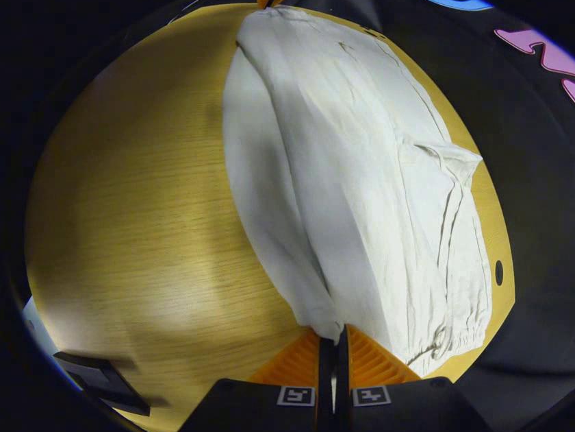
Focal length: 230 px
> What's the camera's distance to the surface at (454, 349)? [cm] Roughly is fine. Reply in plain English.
In camera coordinates, the surface at (454, 349) has a depth of 16 centimetres.
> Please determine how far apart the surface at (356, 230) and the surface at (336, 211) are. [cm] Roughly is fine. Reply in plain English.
Measured point to point, the surface at (356, 230) and the surface at (336, 211) are 2 centimetres apart.
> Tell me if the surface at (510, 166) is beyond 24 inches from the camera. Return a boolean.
false
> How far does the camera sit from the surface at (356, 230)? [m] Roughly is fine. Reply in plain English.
Along the camera's viewing axis, the surface at (356, 230) is 0.14 metres out.
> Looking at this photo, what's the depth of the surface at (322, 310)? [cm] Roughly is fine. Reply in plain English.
The estimated depth of the surface at (322, 310) from the camera is 13 centimetres.
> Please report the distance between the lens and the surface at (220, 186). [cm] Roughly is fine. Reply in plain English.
The range from the camera to the surface at (220, 186) is 14 centimetres.
